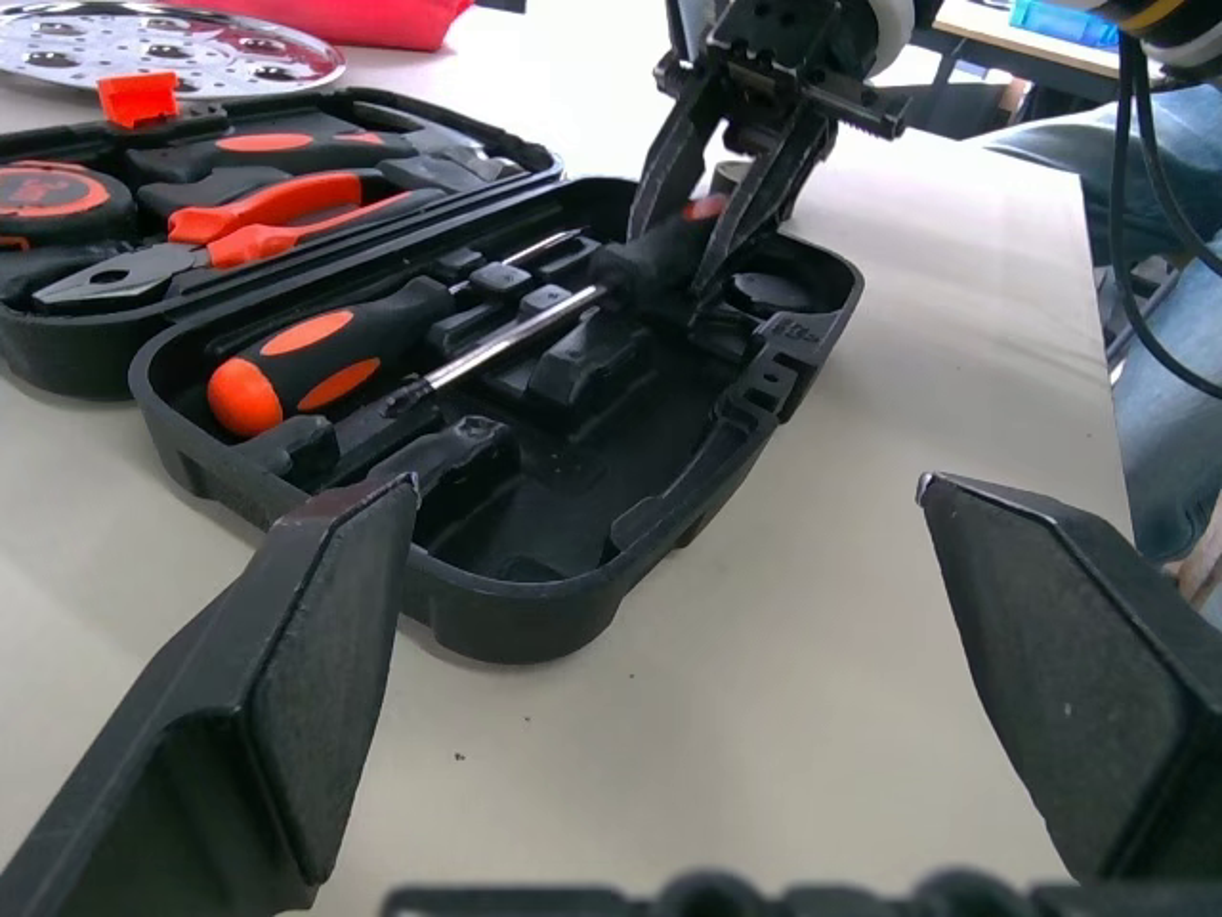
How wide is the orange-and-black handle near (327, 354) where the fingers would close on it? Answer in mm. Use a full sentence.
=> Edge to edge, the orange-and-black handle near (327, 354) spans 22 millimeters.
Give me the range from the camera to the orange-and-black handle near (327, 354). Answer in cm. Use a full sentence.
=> The depth of the orange-and-black handle near (327, 354) is 19.7 centimeters.
